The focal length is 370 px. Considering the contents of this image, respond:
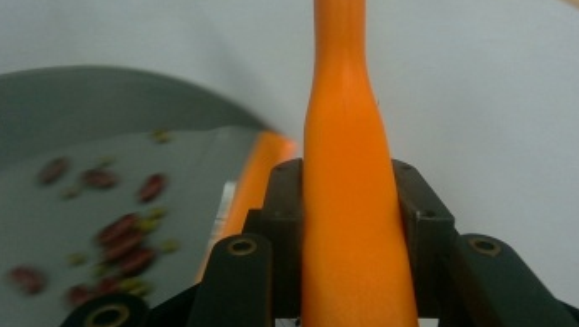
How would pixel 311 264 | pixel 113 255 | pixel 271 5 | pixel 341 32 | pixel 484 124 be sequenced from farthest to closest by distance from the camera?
pixel 271 5 > pixel 484 124 > pixel 113 255 > pixel 341 32 > pixel 311 264

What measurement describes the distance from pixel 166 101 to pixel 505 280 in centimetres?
17.7

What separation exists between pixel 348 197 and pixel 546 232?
11.4cm

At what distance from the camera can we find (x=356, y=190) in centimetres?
8.6

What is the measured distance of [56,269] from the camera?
14.6cm

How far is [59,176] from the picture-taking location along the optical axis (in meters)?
0.171

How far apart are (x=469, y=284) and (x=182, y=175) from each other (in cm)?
13.6

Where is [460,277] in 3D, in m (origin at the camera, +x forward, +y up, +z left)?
(0.065, -0.021, -0.031)

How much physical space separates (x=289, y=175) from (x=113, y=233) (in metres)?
0.095

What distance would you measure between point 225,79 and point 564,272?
183 millimetres

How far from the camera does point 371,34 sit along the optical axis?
225 mm

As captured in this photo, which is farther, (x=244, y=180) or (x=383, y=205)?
(x=244, y=180)

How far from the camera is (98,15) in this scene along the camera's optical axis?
0.244 m

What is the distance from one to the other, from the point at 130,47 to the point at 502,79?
0.218 metres

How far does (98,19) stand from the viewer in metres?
0.242

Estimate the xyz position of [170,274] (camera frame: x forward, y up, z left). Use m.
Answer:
(0.143, -0.043, 0.046)

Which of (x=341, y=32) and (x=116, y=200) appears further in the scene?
(x=116, y=200)

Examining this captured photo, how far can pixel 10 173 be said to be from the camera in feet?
0.566

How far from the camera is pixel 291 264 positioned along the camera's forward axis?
78 mm

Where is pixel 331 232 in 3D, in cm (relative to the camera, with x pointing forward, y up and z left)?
(7.9, -1.5, -0.9)

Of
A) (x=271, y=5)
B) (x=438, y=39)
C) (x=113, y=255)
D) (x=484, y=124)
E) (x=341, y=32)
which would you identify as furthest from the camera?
(x=271, y=5)

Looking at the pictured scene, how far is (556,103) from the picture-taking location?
7.38 inches

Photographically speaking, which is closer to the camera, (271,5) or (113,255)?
(113,255)
